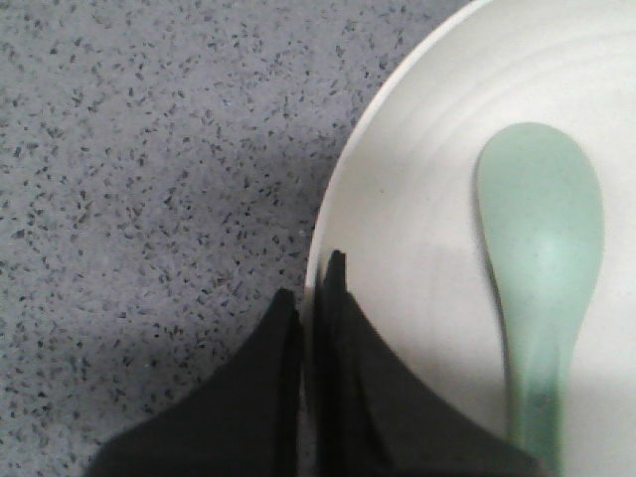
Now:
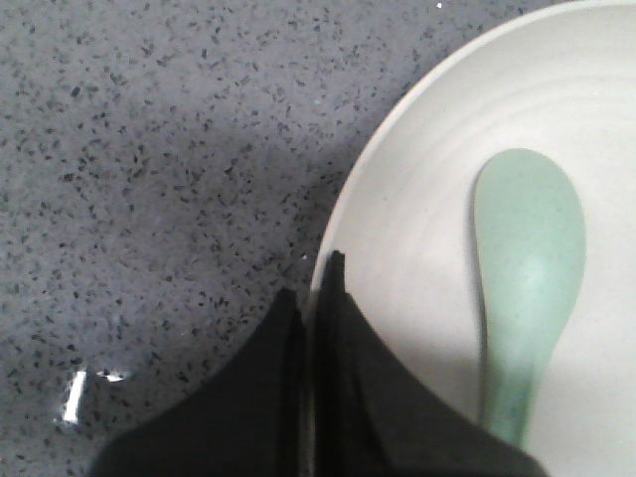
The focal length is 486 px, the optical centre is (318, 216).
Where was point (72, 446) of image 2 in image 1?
out of view
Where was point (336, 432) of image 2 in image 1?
on the gripper
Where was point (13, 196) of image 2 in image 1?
out of view
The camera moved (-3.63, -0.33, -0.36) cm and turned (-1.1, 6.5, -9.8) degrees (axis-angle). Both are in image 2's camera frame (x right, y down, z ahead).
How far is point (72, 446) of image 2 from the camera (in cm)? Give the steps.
In image 1: out of view, so can't triangulate
Depth ≈ 13.8 cm
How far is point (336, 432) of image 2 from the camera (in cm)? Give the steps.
In image 1: it moves with the camera, so can't triangulate
Depth ≈ 7.7 cm
